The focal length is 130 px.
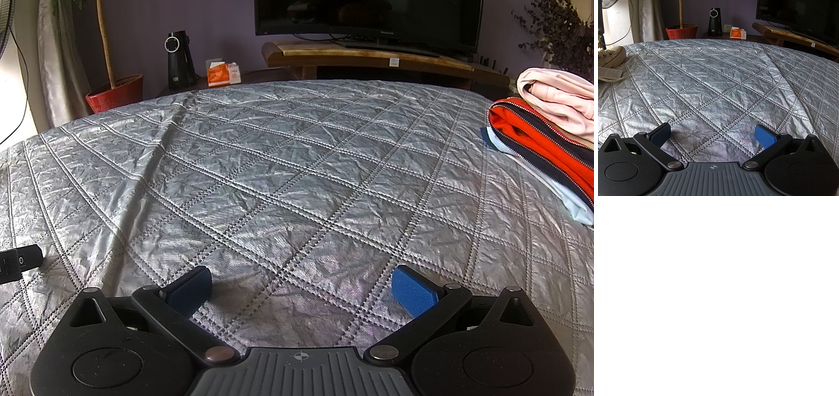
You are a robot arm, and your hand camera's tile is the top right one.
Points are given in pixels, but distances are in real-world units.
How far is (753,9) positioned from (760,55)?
3.513 ft

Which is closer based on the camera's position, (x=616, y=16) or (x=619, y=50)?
(x=619, y=50)

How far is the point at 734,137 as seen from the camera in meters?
0.152

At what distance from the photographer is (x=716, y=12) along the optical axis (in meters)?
0.915

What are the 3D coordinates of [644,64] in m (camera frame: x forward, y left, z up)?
(0.300, 0.195, 0.090)

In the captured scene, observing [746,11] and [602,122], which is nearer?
[602,122]

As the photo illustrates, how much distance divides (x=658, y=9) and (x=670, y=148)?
113.8 cm

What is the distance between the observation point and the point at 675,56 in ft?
1.111

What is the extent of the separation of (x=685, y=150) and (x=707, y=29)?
1.280 metres

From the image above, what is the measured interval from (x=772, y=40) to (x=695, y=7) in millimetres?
794

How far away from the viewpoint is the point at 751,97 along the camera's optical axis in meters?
0.211

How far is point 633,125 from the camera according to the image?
0.152 metres

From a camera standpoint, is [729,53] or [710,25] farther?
[710,25]

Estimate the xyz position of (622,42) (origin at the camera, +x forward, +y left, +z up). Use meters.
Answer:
(0.796, 0.794, 0.458)

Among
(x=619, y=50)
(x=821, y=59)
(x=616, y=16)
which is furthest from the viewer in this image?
(x=616, y=16)

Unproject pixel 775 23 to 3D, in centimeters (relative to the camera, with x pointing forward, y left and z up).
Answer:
(112.9, -61.3, 78.5)

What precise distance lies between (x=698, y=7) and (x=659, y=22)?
435 millimetres

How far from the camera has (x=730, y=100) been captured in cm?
20.3

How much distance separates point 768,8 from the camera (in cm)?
80.7

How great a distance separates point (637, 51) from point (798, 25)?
120.8 centimetres

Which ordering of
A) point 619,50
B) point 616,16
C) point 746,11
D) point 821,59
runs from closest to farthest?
point 619,50
point 821,59
point 616,16
point 746,11

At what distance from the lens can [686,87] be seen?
22.4 cm

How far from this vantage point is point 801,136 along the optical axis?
5.90 inches
